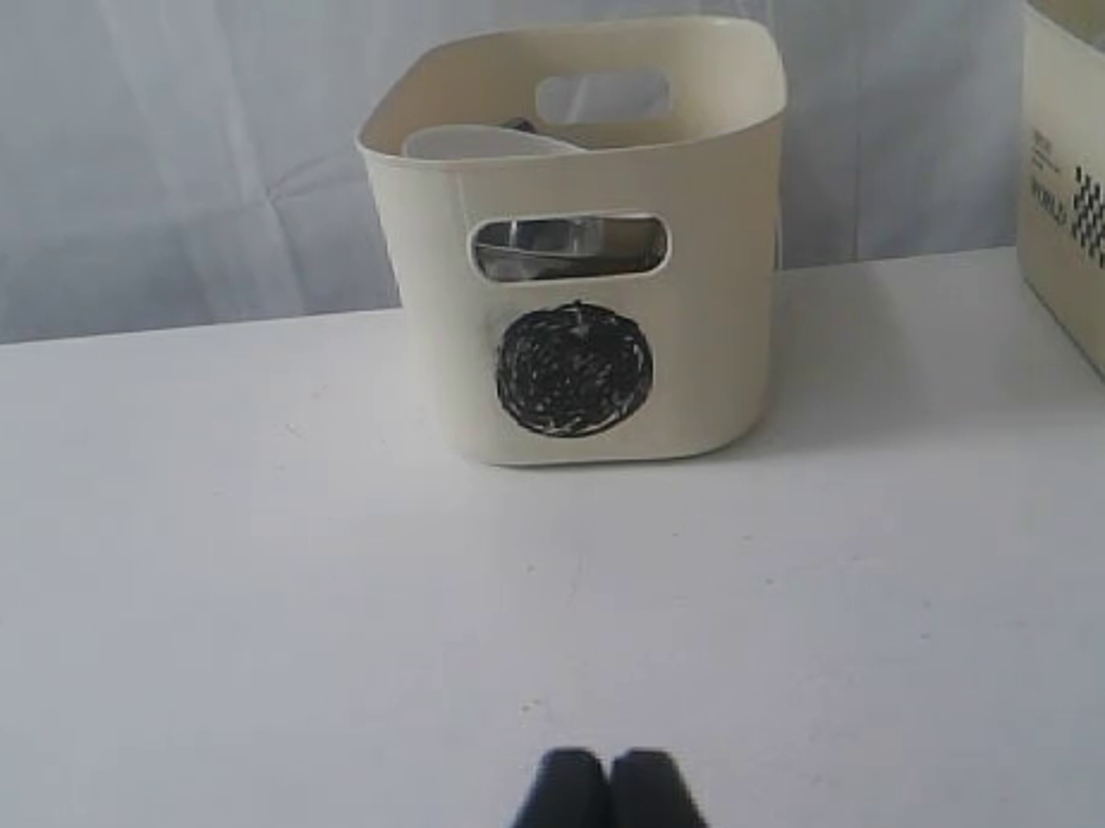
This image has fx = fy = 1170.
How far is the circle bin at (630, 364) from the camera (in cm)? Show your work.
Actual size: about 15.8 cm
Edge pixels: (390, 254), (777, 231)
Apparent size = sqrt((777 - 390)^2 + (254 - 231)^2) = 388 px
Depth = focal length * actual size / apparent size = 1170 * 15.8 / 388 = 47.6 cm
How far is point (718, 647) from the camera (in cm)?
41.3
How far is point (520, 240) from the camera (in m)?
0.47
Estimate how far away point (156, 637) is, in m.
0.45
